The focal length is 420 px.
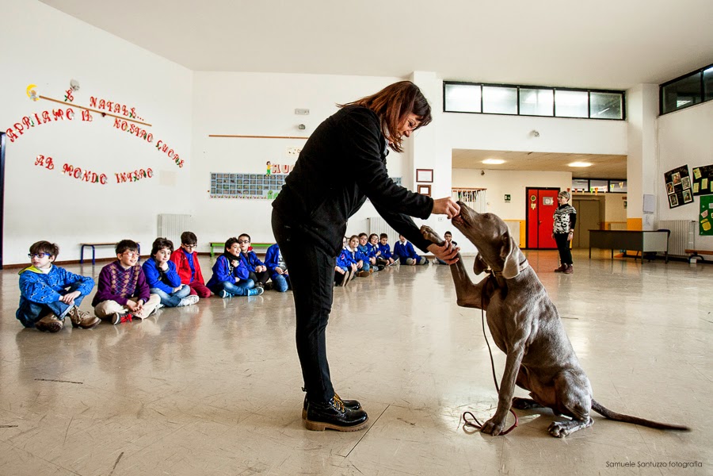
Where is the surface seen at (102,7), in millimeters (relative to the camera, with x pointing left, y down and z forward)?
(4534, -4110, 7457)

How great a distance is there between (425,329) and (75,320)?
2732mm

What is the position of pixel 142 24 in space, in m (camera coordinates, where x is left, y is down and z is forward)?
(4.15, -4.14, 8.12)

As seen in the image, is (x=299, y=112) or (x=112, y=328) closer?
(x=112, y=328)

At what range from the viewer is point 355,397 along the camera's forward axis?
1976mm

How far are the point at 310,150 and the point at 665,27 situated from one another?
965cm

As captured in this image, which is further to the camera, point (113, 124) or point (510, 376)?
point (113, 124)

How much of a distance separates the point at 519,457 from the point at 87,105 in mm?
9380

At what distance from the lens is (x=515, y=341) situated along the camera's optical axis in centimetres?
159

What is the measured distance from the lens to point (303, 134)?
34.7 feet

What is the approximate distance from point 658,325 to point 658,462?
2481 millimetres

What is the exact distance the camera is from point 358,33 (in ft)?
27.6

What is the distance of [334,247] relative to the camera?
1.65 m

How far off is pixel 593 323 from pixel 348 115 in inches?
120

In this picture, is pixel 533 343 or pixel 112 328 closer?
pixel 533 343

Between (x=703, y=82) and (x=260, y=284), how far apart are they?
37.6 feet

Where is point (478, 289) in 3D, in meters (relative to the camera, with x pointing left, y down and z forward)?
(-0.52, 0.22, 1.77)

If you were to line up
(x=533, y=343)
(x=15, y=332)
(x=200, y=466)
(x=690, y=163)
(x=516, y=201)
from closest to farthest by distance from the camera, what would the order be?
(x=200, y=466)
(x=533, y=343)
(x=15, y=332)
(x=690, y=163)
(x=516, y=201)

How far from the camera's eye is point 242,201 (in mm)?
10492

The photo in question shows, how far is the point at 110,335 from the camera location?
121 inches

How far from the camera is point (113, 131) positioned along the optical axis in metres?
8.57

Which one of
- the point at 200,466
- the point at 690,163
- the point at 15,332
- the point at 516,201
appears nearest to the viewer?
the point at 200,466

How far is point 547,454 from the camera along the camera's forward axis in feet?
4.84
